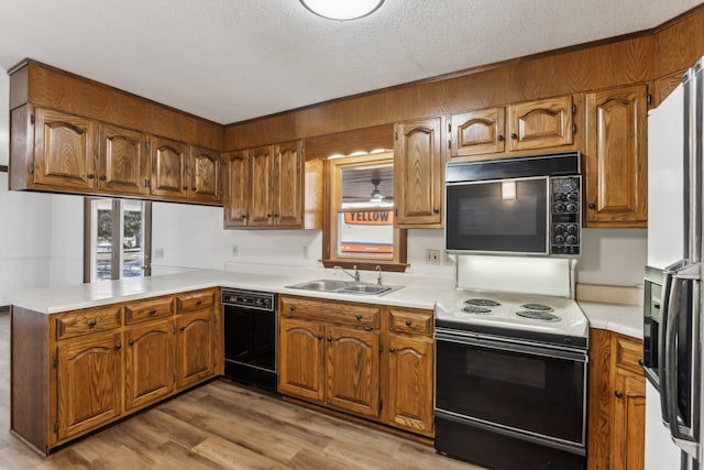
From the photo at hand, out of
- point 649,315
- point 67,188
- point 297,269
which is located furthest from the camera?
point 297,269

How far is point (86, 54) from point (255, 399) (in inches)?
104

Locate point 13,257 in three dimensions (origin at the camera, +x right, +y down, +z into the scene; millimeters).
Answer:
(-5339, 347, 5684)

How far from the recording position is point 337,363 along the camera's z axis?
8.27ft

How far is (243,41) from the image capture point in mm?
2061

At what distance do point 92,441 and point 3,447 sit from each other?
50 centimetres

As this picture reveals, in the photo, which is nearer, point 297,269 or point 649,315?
point 649,315

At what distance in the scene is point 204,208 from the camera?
410 cm

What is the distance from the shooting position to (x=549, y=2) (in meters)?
1.72

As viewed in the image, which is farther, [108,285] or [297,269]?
[297,269]

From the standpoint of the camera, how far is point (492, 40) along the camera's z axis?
2.06 meters

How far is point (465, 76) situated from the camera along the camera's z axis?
7.98ft

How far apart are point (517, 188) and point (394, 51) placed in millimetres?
1118

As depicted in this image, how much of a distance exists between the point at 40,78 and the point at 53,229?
4.92m

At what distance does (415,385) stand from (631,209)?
1599 mm

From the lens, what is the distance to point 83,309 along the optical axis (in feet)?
7.23

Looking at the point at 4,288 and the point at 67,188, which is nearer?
the point at 67,188

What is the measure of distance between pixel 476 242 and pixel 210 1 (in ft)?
6.46

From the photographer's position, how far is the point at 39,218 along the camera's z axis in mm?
5945

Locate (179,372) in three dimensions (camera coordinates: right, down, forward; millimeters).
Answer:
(-1348, 1077, 2820)

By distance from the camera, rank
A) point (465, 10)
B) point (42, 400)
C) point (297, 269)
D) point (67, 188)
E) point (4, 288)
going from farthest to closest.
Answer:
point (4, 288)
point (297, 269)
point (67, 188)
point (42, 400)
point (465, 10)

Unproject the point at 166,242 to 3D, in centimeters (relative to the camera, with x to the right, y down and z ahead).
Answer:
(-227, 9, 441)

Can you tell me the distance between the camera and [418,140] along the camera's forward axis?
259 cm
